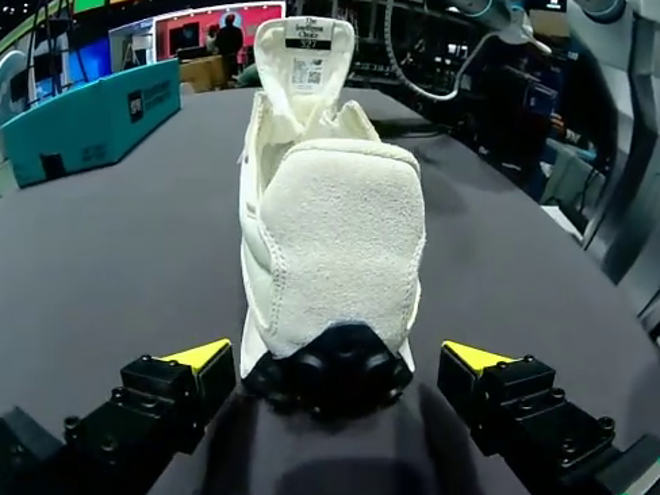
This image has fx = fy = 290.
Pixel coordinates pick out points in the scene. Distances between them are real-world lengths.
What is the Euclidean distance between pixel (x=471, y=206) and pixel (x=360, y=430)?
26.5 cm

Say whether pixel (x=471, y=206) is located less than 20 cm from the camera that shot this.
no

Can you tell how far pixel (x=265, y=476) is from the camera?
9.8 cm

whether pixel (x=490, y=249) is farther from the viewer than pixel (x=423, y=53)
no

What's the depth of pixel (x=583, y=344) in this frame?
14.8 cm

Tell me: pixel (x=360, y=430) or pixel (x=135, y=195), which is nearer the camera?
pixel (x=360, y=430)

